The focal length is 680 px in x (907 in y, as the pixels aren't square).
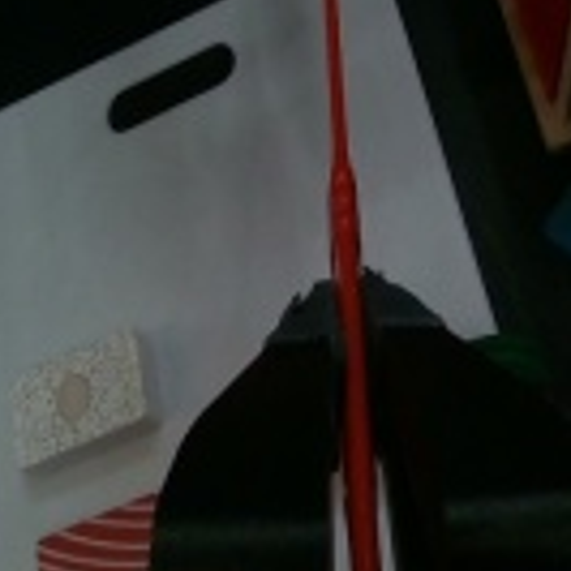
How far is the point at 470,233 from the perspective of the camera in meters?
0.339

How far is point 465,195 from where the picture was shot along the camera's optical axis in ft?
1.133

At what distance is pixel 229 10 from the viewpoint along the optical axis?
40.5 cm

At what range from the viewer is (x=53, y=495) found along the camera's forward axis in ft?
1.166

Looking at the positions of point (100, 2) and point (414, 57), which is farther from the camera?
point (100, 2)

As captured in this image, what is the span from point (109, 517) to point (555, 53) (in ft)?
0.892

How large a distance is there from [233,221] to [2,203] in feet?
0.481

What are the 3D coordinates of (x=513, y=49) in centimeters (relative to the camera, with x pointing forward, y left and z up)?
(35.9, -12.5, 9.7)

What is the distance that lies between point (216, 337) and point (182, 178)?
7.5 cm

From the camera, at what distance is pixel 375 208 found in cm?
35.3

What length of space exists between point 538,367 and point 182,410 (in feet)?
0.572

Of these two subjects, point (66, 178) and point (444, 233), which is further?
point (66, 178)

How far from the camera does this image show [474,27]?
0.368 metres

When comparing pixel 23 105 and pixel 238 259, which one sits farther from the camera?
pixel 23 105

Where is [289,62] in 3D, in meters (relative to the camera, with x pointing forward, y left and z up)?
(0.386, -0.003, 0.097)

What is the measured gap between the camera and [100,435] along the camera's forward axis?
341mm

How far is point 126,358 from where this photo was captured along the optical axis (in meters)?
0.344

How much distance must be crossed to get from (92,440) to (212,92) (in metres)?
0.160

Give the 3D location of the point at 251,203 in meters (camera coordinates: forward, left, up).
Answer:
(0.370, 0.018, 0.034)

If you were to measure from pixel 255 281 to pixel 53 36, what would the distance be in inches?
7.57

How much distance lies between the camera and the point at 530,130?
1.135 ft
